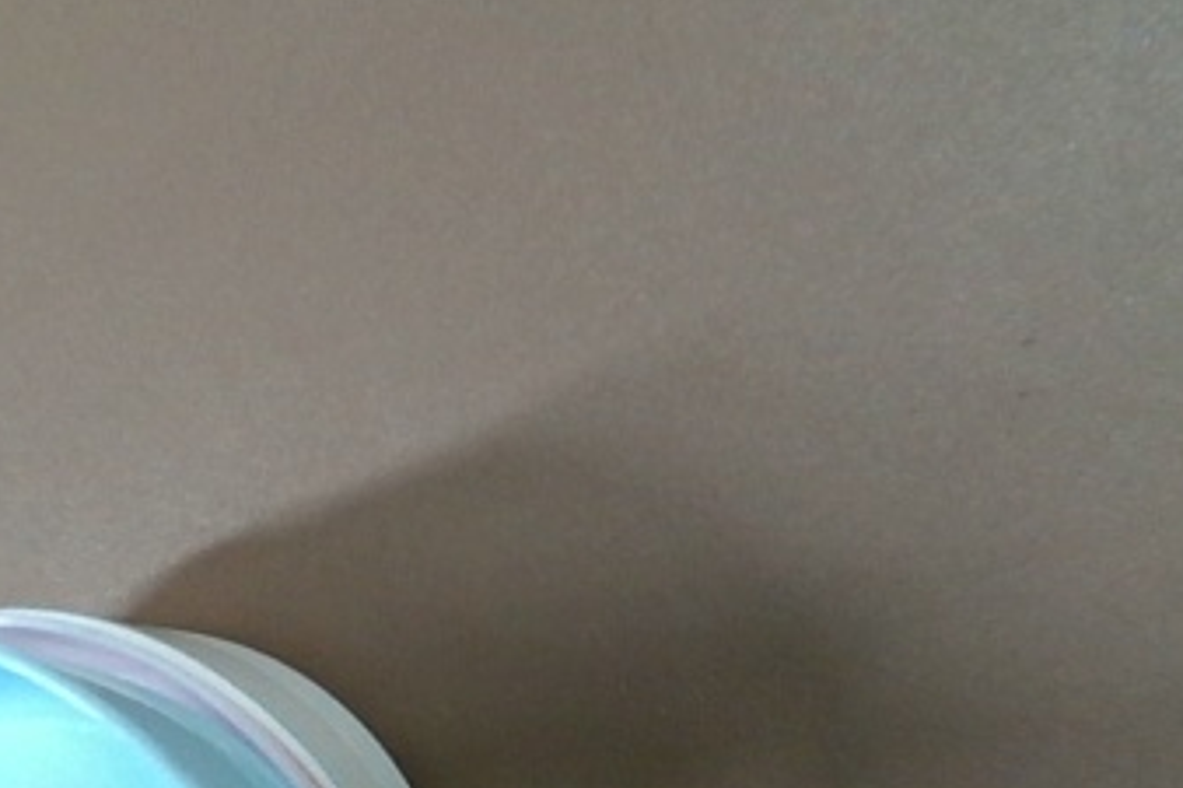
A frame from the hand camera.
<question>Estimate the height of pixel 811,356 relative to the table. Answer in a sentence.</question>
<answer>It's 0.0 in up.</answer>
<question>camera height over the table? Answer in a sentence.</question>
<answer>The camera is at 7.8 in.</answer>
